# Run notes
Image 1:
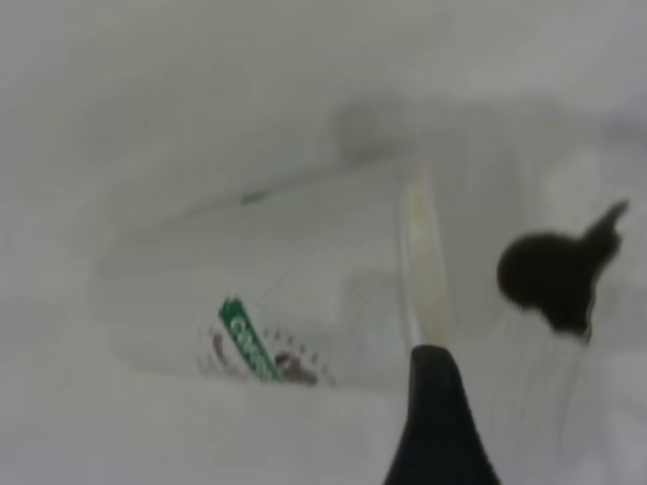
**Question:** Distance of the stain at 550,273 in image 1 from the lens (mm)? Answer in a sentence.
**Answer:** The distance from the camera to the stain at 550,273 in image 1 is 267 mm.

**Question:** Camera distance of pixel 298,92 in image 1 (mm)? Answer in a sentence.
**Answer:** The camera is separated from pixel 298,92 in image 1 by 276 mm.

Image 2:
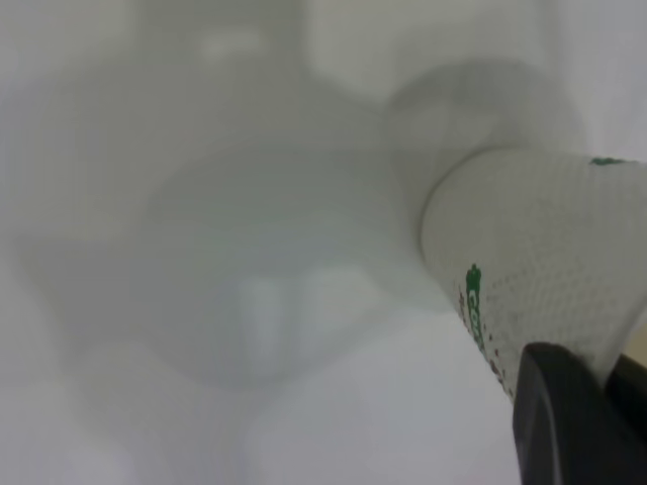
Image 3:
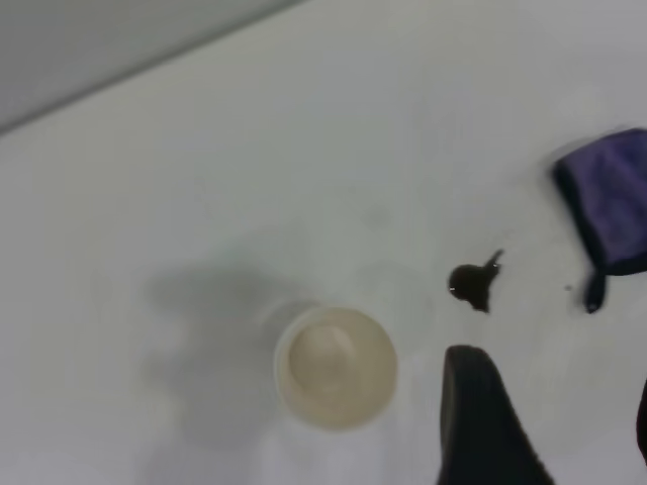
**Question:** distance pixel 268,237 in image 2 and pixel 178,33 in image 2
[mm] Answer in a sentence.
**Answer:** The Euclidean distance from pixel 268,237 in image 2 to pixel 178,33 in image 2 measures 73 mm.

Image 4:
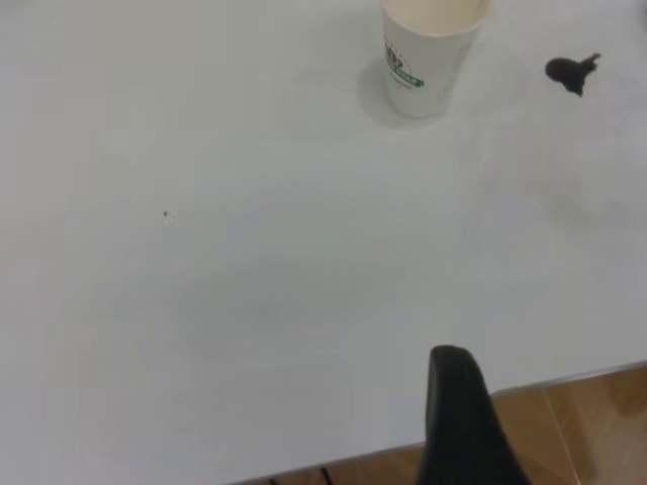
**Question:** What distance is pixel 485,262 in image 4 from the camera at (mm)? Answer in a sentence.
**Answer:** The estimated depth of pixel 485,262 in image 4 from the camera is 519 mm.

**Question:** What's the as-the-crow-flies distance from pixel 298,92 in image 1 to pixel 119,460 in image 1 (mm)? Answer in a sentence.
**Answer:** Measured in 3D, the distance from pixel 298,92 in image 1 to pixel 119,460 in image 1 is 198 mm.

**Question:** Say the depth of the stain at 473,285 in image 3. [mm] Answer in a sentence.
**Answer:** The camera's distance to the stain at 473,285 in image 3 comes out to 548 mm.

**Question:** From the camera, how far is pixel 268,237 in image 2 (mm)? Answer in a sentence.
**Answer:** The photo places pixel 268,237 in image 2 at a depth of 221 mm.

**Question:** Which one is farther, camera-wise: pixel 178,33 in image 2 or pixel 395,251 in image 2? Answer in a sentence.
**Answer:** Ranking pixel 178,33 in image 2 and pixel 395,251 in image 2 by depth, the farther comes out as pixel 395,251 in image 2.

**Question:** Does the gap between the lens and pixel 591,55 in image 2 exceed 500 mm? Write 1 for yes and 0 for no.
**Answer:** 0

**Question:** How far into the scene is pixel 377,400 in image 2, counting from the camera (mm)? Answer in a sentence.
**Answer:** Pixel 377,400 in image 2 sits 259 mm from the camera.

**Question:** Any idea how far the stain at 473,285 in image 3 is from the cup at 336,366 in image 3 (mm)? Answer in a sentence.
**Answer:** distance from the stain at 473,285 in image 3 to the cup at 336,366 in image 3 is roughly 152 mm

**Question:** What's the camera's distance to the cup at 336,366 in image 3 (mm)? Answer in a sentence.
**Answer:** Relative to the camera, the cup at 336,366 in image 3 sits at a depth of 481 mm.

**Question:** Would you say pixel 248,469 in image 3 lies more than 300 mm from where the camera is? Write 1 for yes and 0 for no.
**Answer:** 1

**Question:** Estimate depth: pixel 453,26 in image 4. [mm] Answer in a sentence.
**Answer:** Relative to the camera, pixel 453,26 in image 4 sits at a depth of 503 mm.

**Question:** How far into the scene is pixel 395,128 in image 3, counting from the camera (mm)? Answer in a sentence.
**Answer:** From where the picture was taken, pixel 395,128 in image 3 is about 553 mm away.

